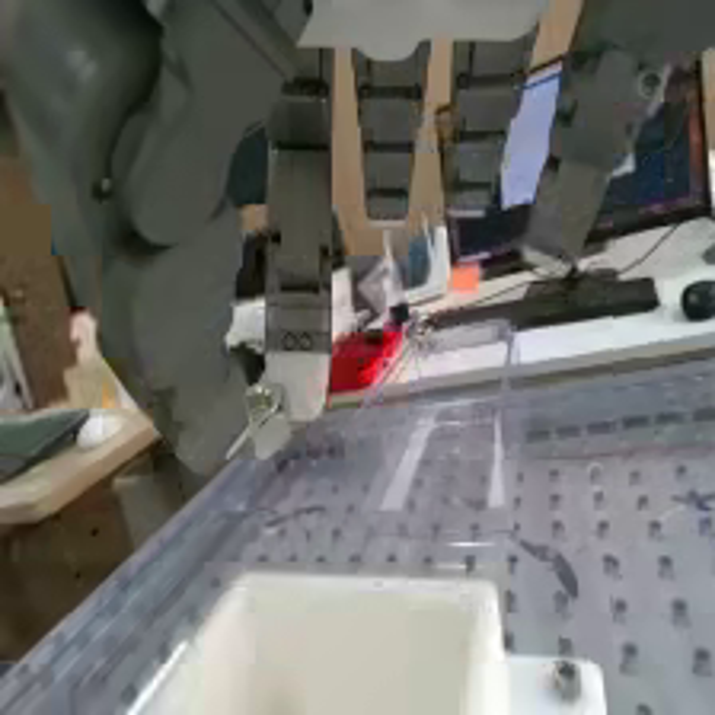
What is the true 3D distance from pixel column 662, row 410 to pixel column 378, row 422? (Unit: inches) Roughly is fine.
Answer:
10 inches
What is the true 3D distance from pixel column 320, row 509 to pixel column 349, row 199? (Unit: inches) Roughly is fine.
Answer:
101 inches
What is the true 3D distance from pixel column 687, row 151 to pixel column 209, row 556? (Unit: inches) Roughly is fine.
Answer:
40 inches
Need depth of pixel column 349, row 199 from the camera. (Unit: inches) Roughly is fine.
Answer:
109 inches
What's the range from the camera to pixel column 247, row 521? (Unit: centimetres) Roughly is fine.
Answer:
36 centimetres
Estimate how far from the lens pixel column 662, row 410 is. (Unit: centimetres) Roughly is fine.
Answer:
34 centimetres
